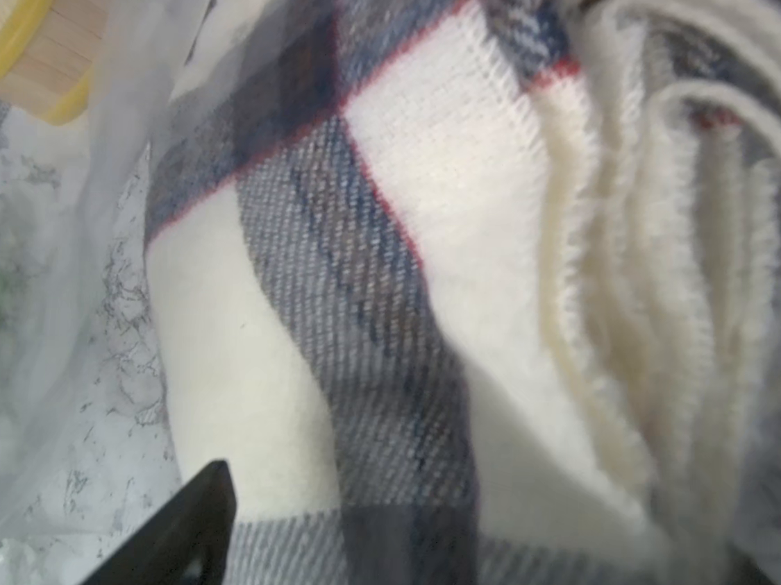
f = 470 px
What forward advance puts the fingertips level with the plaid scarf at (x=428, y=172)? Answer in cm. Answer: 2.8 cm.
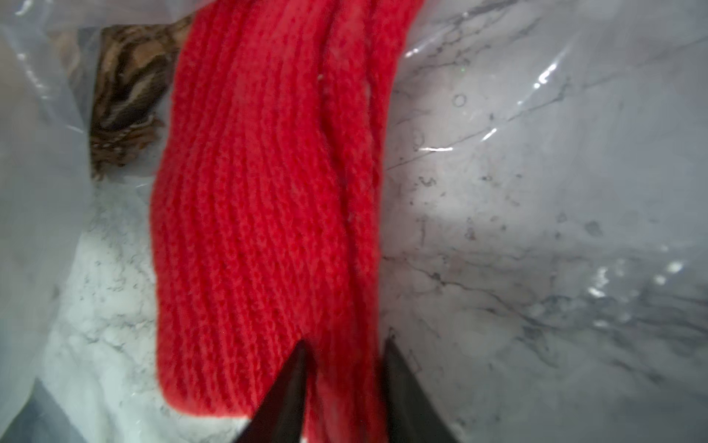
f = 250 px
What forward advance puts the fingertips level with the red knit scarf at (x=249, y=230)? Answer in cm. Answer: 3.5 cm.
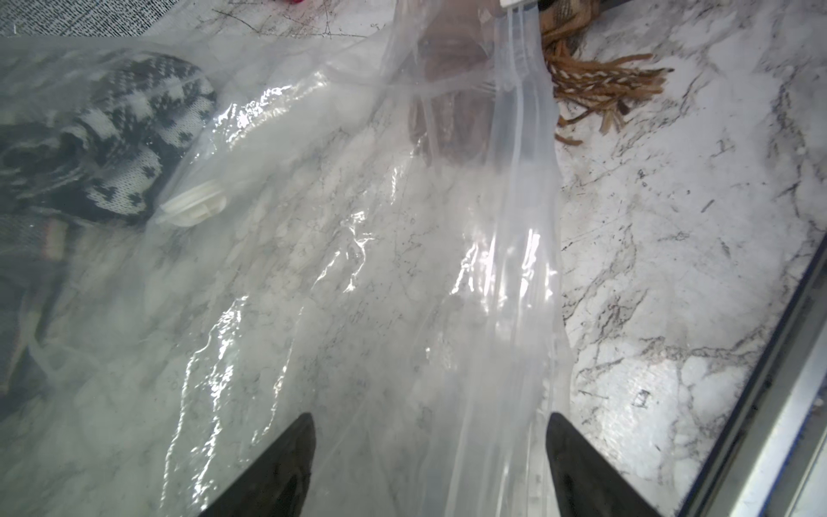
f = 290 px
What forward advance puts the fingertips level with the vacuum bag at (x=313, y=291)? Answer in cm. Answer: 11.7 cm.
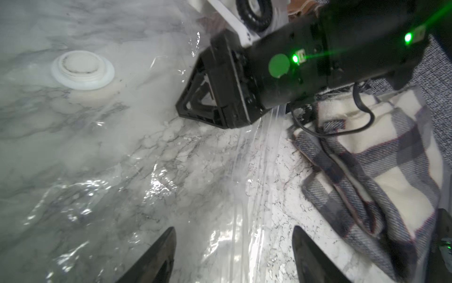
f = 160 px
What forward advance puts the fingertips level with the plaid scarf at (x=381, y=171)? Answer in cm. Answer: 12.0 cm.
